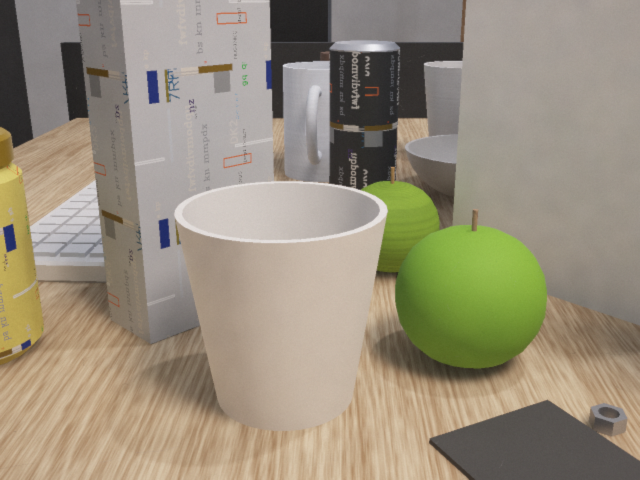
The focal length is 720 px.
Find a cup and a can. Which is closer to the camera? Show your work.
Cup: pixel (282, 295), depth ≈ 26.5 cm
Can: pixel (363, 112), depth ≈ 52.9 cm
Depths: 26.5 < 52.9
Closer: cup
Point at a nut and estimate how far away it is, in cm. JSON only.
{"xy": [608, 419], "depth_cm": 29.0}
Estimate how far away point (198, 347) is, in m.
0.364
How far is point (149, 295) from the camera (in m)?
0.359
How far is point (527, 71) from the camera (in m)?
0.403
